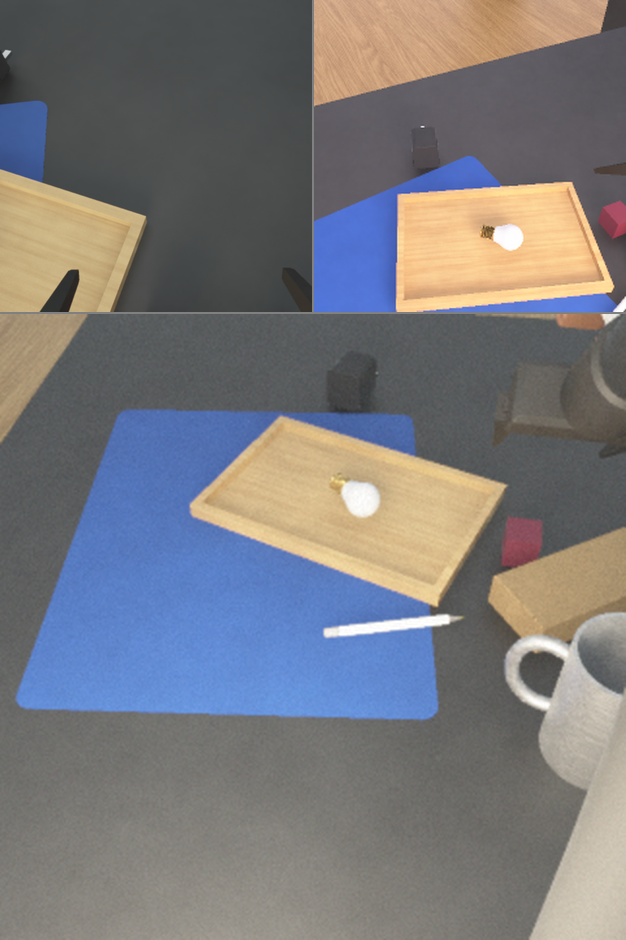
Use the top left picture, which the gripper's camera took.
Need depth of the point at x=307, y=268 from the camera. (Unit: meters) 0.209
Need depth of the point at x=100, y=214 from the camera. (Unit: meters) 0.222
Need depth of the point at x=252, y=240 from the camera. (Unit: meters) 0.220
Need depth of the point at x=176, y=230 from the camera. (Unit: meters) 0.225
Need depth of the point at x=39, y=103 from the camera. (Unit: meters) 0.291
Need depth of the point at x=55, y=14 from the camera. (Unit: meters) 0.364
